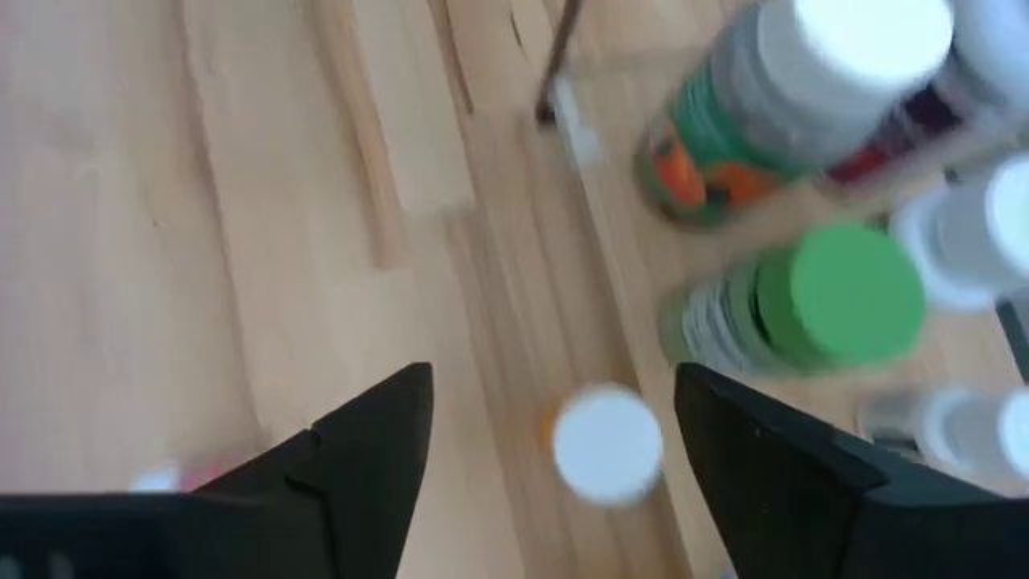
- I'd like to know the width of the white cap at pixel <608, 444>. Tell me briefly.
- It's about 0.044 m across.
